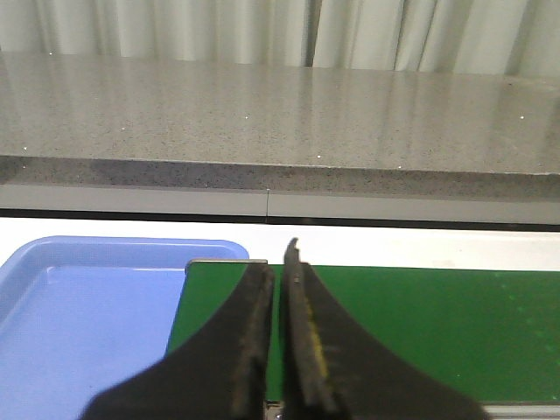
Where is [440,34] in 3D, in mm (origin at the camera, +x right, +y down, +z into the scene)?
(391, -382, 1058)

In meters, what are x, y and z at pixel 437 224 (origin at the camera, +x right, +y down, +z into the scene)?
(0.226, 0.049, 0.620)

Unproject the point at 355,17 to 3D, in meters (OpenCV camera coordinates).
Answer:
(0.180, -0.417, 1.038)

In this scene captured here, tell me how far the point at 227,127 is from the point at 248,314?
63.4 cm

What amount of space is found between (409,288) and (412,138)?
0.34 metres

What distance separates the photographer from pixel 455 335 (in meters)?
0.35

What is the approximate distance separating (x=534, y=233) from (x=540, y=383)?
36.3 centimetres

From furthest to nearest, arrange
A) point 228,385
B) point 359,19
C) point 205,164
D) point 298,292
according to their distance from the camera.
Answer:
point 359,19
point 205,164
point 298,292
point 228,385

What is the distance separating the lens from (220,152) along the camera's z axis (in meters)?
0.60

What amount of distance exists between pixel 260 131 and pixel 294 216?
159 millimetres

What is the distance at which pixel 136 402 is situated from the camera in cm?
5.5

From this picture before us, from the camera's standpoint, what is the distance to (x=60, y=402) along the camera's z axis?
359 millimetres

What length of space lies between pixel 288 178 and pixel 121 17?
763 millimetres

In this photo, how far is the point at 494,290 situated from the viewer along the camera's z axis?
0.41 meters

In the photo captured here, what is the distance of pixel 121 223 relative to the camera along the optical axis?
60.5 centimetres

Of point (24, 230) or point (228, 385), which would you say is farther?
point (24, 230)

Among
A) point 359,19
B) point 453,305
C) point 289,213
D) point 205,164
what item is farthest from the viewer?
point 359,19

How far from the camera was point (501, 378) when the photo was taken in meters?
0.32

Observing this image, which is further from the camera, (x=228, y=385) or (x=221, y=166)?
(x=221, y=166)

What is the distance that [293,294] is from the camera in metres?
0.09

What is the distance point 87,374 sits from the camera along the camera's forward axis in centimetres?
38.4

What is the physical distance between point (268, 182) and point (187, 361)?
52.3 centimetres

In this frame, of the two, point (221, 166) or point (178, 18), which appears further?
point (178, 18)
